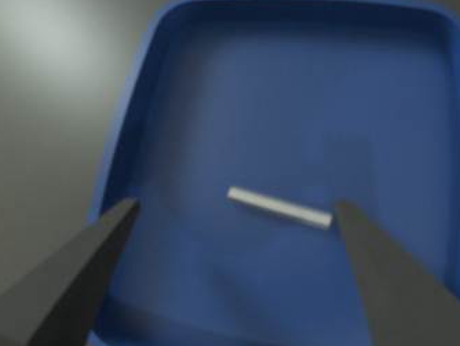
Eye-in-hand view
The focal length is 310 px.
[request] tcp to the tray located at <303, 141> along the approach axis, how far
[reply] 27 mm
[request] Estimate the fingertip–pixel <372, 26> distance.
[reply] 136 mm
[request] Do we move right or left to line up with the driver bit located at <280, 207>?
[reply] right
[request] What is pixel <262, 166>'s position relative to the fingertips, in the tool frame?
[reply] right 13 mm, then up 10 mm, then forward 22 mm
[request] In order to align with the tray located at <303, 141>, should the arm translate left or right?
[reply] right
